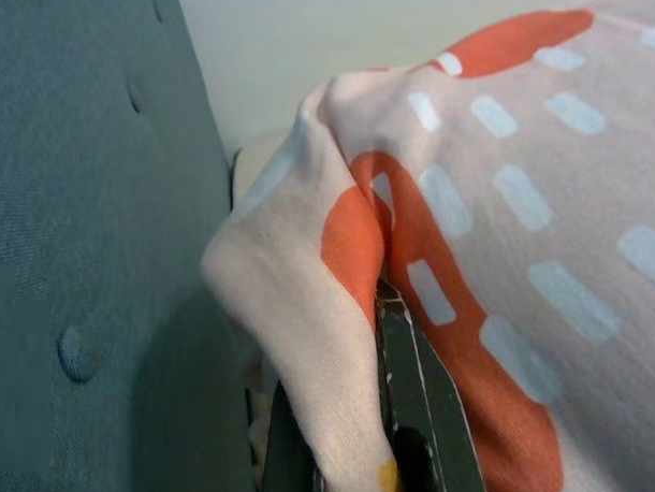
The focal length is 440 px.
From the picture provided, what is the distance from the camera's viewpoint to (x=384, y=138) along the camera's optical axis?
10.8 centimetres

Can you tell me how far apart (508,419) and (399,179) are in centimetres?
5.5

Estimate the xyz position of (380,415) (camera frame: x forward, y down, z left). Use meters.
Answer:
(0.068, 0.027, -0.008)

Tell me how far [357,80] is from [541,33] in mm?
58

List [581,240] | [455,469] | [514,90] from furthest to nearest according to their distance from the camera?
1. [514,90]
2. [581,240]
3. [455,469]

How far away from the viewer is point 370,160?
10.7cm

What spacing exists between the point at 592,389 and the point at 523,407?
0.46 inches

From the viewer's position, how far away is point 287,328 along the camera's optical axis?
76mm

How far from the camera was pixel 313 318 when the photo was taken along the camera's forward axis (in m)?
0.08

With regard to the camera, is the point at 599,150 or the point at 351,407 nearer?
the point at 351,407

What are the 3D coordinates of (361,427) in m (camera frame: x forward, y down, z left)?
(0.065, 0.027, -0.005)

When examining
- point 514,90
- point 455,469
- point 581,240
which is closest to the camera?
point 455,469

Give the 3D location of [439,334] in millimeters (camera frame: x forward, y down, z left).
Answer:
(90, 18, -23)

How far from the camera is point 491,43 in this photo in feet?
0.42

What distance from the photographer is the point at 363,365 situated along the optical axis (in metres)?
0.07

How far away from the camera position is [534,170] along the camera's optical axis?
9.4 cm

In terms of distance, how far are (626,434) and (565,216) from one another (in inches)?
1.57

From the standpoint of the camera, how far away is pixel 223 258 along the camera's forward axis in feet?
0.30

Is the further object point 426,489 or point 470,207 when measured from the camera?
point 470,207

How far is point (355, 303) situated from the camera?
3.06 inches

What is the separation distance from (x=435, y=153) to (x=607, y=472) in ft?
0.23

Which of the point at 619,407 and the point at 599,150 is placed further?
the point at 599,150

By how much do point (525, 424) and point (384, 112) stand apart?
79mm
